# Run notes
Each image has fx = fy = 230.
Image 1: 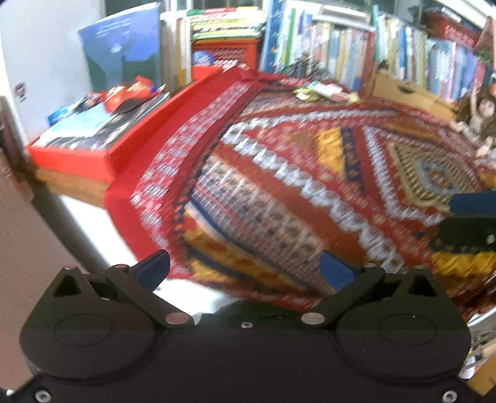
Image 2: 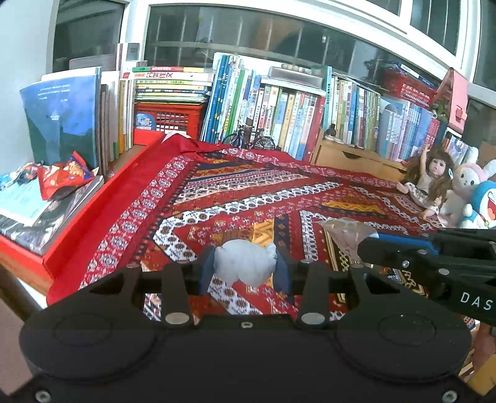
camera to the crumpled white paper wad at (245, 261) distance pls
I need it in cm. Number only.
13.2
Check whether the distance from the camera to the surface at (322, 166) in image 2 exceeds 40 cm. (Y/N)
Y
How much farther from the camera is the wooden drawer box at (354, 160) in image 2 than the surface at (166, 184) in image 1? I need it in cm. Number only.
44.2
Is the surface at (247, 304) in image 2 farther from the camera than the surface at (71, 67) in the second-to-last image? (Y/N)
N
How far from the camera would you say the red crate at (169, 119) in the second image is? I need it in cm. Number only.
65.4
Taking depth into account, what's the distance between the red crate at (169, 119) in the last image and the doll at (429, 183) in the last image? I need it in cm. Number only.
90.4
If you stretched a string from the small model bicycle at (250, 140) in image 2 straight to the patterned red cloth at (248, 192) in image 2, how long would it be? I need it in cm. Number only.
26.3
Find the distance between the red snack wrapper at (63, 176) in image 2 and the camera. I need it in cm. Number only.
33.2
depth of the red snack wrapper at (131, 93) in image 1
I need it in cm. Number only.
38.1
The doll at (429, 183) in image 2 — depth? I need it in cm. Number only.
63.1
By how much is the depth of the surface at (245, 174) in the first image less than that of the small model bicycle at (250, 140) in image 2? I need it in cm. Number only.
41.4
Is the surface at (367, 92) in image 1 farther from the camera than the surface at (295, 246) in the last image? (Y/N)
Y
